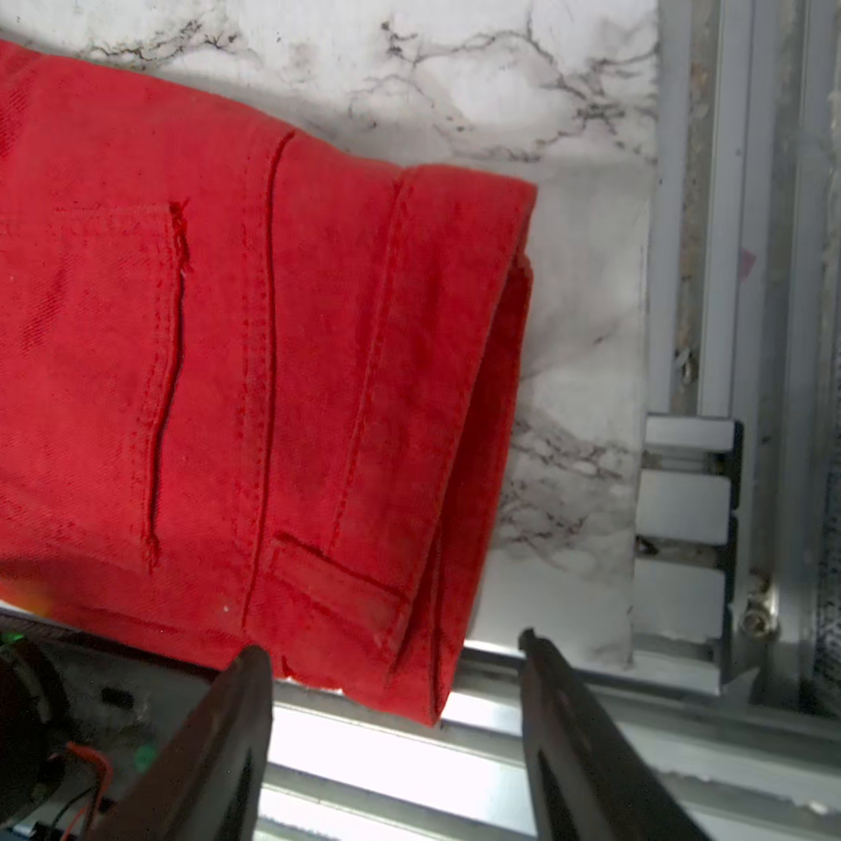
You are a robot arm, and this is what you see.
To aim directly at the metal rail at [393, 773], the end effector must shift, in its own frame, down.
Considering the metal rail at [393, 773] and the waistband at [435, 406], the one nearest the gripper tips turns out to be the waistband.
